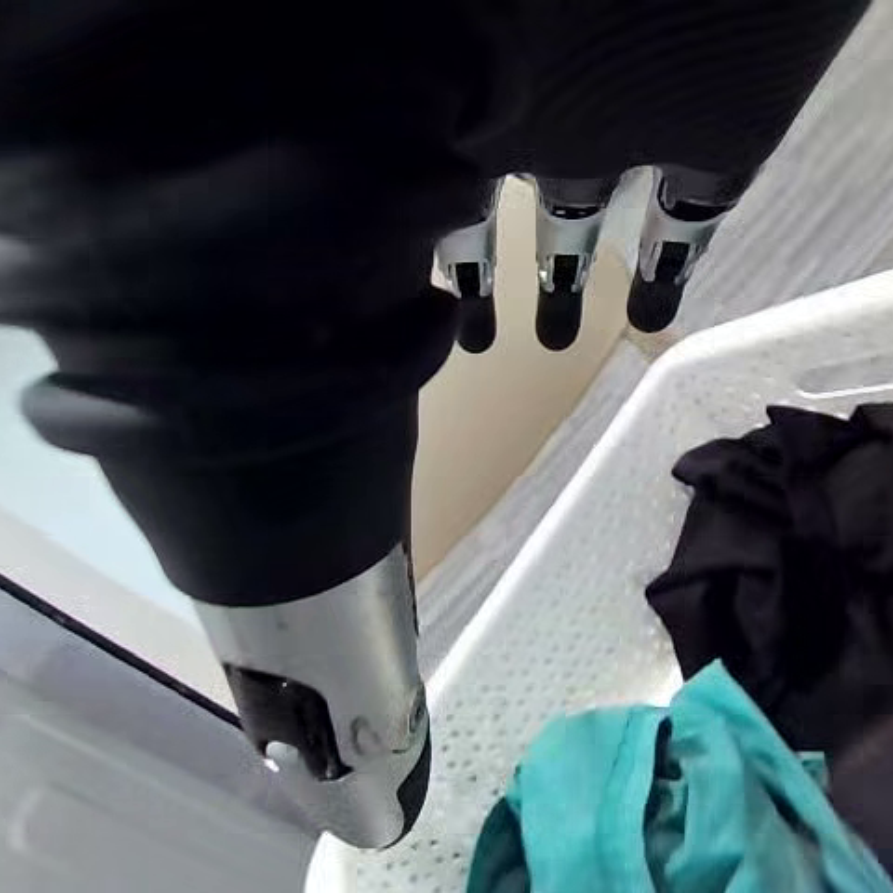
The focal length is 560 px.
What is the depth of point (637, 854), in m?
0.161
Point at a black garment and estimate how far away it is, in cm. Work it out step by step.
Location: (871, 559)
Endpoints: (874, 406), (874, 720)
Apparent size = 720 - 406 = 314 px
Actual size ~ 12.2 cm
Distance = focal length * actual size / apparent size = 560 * 12.2 / 314 = 21.8 cm
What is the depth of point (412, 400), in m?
0.067
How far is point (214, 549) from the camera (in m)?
0.062
